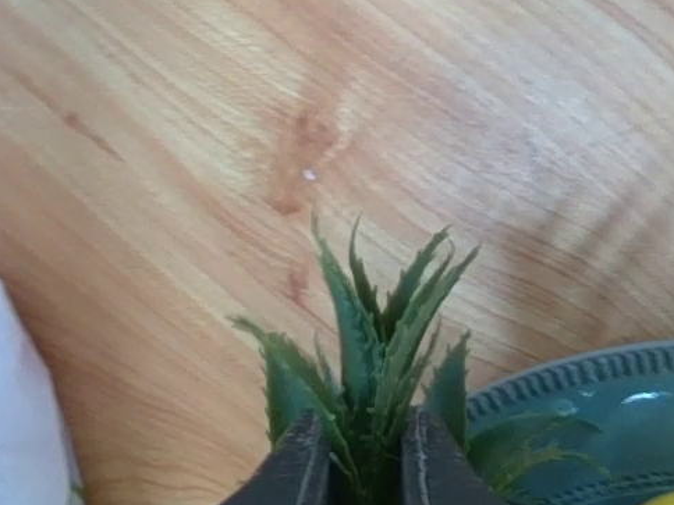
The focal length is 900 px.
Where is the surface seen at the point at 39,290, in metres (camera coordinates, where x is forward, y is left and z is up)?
(0.253, 0.083, -0.011)

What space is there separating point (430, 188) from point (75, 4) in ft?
0.346

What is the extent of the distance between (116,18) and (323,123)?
63 millimetres

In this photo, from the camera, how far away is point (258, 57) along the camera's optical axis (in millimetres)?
215

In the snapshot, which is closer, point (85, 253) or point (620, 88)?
point (620, 88)

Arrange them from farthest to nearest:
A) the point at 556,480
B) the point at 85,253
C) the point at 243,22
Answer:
1. the point at 85,253
2. the point at 243,22
3. the point at 556,480

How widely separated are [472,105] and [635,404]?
0.072 meters

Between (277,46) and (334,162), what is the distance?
0.098ft

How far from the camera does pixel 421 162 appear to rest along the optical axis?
0.202m

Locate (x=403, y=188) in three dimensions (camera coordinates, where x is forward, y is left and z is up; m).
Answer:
(0.204, -0.015, 0.014)

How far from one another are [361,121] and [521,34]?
0.040 m

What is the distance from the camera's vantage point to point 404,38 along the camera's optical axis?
7.86 inches

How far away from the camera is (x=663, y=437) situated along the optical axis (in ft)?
0.549

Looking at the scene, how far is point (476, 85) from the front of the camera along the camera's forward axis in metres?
0.194

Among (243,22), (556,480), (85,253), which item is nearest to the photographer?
(556,480)

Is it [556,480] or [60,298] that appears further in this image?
[60,298]

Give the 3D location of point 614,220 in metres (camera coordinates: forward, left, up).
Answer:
(0.185, -0.058, 0.006)

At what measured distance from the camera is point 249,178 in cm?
22.1

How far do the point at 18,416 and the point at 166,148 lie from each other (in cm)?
7.4

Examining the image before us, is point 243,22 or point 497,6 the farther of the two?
point 243,22

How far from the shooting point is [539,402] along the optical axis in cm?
17.6

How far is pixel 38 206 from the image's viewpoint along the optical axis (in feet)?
0.818

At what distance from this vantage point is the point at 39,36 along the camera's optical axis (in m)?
0.242
